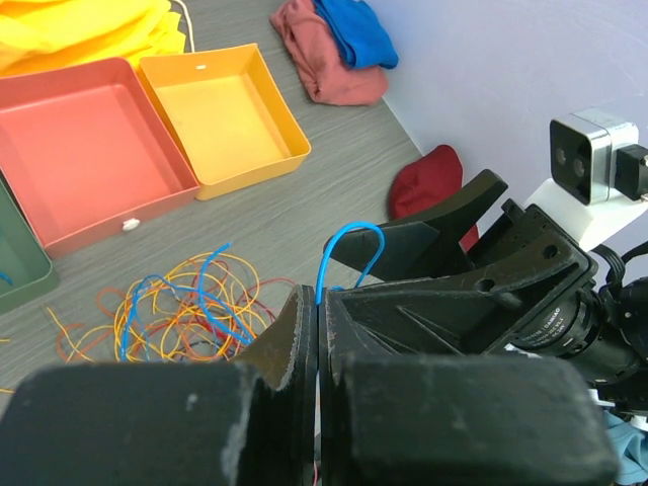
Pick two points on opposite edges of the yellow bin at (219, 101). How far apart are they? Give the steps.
True size ~ 20.8 cm
Opposite edges: (197, 52), (258, 181)
Size in the image = sqrt((258 - 197)**2 + (181 - 52)**2) = 143 px
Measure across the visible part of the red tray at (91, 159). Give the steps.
True size ~ 20.4 cm
Opposite edges: (54, 71), (122, 229)
Size in the image = sqrt((122 - 54)**2 + (229 - 71)**2) = 172 px
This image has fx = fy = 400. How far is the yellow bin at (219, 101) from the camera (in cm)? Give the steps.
Distance from the camera = focal length * true size / size in the image = 400 * 20.8 / 143 = 58.2 cm
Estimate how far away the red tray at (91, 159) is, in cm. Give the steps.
Distance from the camera = focal length * true size / size in the image = 400 * 20.4 / 172 = 47.4 cm
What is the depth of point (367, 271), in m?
0.27
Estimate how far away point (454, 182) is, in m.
0.74
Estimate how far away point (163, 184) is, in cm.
54.5
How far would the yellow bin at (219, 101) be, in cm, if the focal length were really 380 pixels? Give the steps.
Distance from the camera = focal length * true size / size in the image = 380 * 20.8 / 143 = 55.3 cm
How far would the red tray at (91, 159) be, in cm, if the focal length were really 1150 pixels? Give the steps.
Distance from the camera = focal length * true size / size in the image = 1150 * 20.4 / 172 = 136.4 cm
